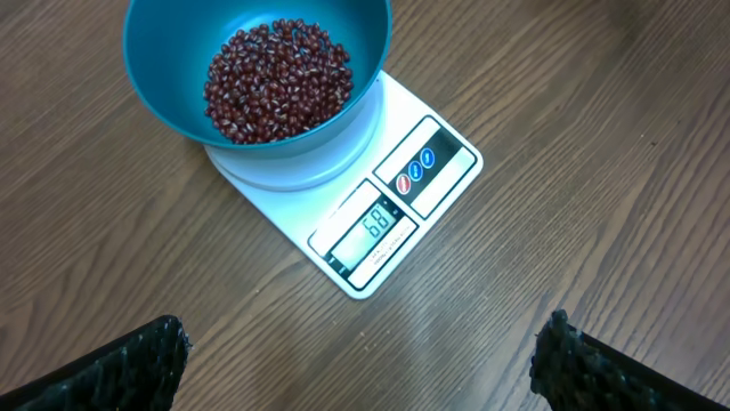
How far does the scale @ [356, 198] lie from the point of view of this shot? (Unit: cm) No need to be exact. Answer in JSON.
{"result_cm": 28}
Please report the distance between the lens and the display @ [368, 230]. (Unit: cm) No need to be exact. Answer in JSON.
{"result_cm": 28}
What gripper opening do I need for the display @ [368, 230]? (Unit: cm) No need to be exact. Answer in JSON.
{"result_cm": 2}
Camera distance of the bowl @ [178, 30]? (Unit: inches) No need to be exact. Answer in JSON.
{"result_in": 10}
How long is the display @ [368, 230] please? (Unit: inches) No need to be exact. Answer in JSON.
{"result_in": 2}
